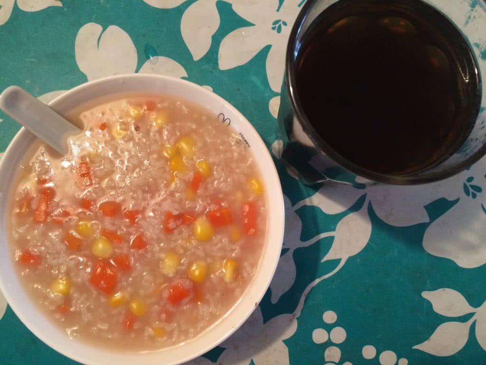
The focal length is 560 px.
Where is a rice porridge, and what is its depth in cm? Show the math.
Pixel: (139, 224)
Opposite edges: (40, 306), (242, 139)
Apparent span = √((242 − 40)² + (306 − 139)²) = 262 px
True span ≈ 11.6 cm
Distance from the camera = focal length × true span / apparent span = 560 × 11.6 / 262 = 24.8 cm
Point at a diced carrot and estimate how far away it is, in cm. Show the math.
Pixel: (103, 277)
Opposite edges: (100, 260), (107, 295)
Apparent span = √((107 − 100)² + (295 − 260)²) = 36 px
True span ≈ 1.5 cm
Distance from the camera = focal length × true span / apparent span = 560 × 1.5 / 36 = 23.3 cm
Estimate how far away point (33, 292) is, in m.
0.245
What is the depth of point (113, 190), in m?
0.247
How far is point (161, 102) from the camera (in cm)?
25.2
